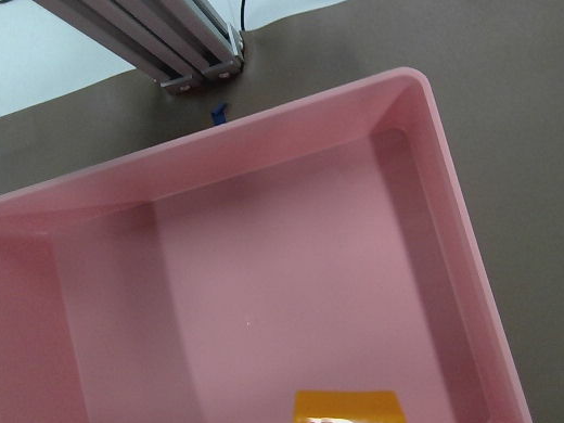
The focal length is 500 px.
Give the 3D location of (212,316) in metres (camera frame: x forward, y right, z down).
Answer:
(0.392, -0.054, 0.081)

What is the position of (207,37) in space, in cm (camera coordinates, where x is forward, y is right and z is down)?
(33.2, -4.9, -11.5)

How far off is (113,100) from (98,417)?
0.839 feet

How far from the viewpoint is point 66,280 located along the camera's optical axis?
421 millimetres

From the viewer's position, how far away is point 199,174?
1.204 feet

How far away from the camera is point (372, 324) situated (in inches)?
14.37

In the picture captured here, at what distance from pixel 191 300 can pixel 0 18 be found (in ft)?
1.389

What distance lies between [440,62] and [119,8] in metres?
0.225

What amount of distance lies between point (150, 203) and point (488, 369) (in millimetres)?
275

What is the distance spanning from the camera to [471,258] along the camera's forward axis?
0.265 metres

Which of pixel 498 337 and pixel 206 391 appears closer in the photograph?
pixel 498 337

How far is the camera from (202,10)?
1.074 feet

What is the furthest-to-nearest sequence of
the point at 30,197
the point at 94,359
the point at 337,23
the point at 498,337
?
the point at 94,359
the point at 337,23
the point at 30,197
the point at 498,337

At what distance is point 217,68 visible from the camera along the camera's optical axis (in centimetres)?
37.8

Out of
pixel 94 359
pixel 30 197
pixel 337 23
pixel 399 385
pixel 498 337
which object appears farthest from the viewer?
pixel 94 359

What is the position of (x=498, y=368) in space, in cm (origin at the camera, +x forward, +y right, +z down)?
(27.5, 12.0, 8.7)

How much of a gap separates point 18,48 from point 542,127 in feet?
1.784

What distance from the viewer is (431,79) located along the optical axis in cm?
36.5

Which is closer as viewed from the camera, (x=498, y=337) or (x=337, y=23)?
(x=498, y=337)

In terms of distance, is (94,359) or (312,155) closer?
(312,155)

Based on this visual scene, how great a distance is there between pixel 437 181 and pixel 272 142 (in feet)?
0.361

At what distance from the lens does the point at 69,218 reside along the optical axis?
0.403 m

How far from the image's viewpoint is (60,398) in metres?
0.391
